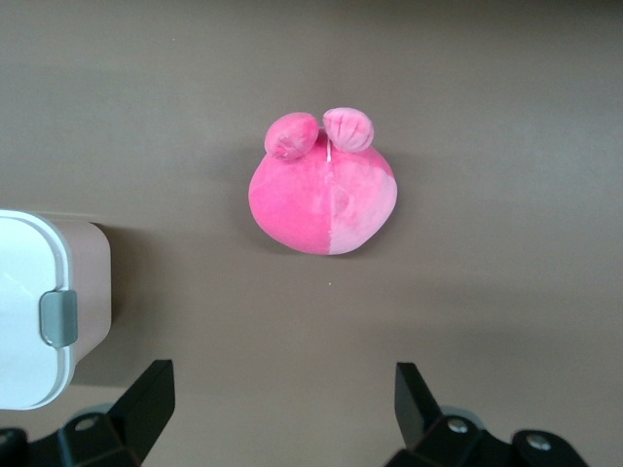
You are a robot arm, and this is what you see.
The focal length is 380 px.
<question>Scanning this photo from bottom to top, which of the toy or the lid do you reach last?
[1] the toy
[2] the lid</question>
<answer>1</answer>
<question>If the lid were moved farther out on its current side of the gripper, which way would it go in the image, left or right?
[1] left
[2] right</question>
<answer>1</answer>
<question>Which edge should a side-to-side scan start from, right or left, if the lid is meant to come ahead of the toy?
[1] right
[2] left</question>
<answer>2</answer>
